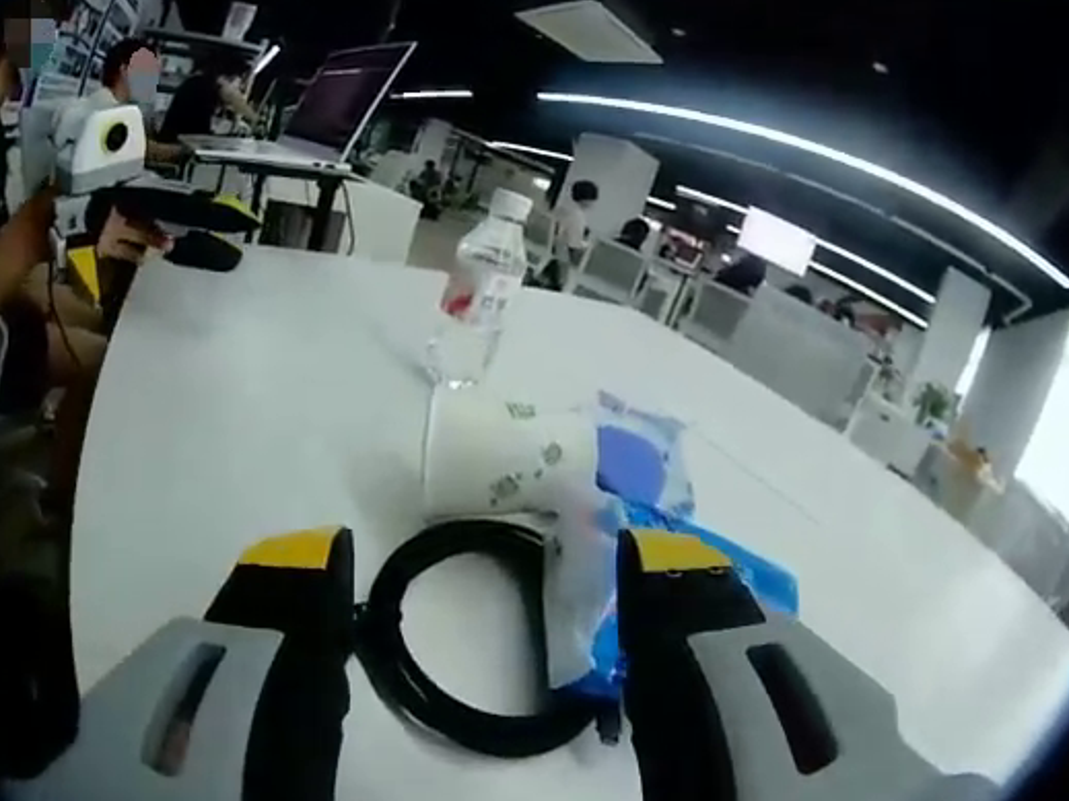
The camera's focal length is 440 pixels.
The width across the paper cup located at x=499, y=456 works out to 57mm.
